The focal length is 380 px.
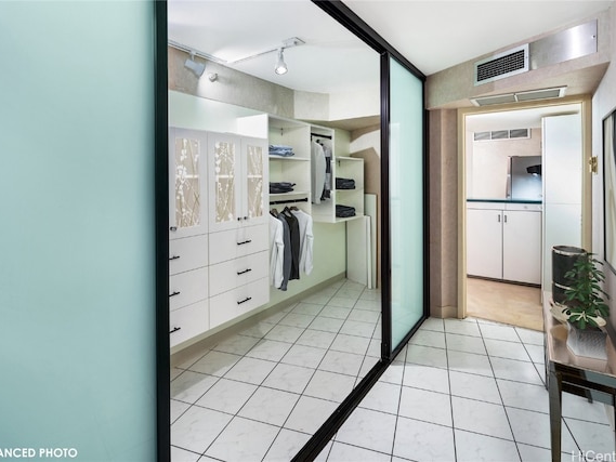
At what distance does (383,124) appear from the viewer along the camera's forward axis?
272 cm

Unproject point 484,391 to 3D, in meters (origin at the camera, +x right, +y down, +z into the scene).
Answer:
(1.10, 1.00, 2.38)

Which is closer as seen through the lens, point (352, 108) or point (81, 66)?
point (81, 66)

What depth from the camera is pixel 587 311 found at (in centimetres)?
170

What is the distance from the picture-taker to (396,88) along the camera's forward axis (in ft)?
9.51

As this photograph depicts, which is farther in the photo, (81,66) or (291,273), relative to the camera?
(291,273)

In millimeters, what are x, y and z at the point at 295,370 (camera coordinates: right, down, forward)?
(-91, 988, 2720)

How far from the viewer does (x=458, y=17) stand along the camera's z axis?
2289 millimetres

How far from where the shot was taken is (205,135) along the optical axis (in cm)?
280

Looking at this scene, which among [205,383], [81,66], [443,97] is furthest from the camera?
[443,97]

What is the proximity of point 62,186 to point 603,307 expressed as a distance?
2106 mm

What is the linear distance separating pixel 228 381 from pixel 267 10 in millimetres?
2382

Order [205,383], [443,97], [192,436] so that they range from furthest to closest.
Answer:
[443,97] > [205,383] > [192,436]

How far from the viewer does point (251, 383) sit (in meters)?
2.55

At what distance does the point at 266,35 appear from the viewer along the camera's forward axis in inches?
106

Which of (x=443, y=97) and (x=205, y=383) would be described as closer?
(x=205, y=383)

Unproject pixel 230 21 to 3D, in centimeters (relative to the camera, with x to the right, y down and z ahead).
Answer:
(-50, -135, 248)

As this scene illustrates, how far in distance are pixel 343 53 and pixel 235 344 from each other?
254 cm

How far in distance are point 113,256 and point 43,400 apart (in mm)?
379

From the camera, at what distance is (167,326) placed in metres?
1.20

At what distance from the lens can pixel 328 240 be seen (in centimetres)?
496

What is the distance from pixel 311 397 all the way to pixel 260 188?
1.80 metres

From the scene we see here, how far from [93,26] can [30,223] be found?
54 cm
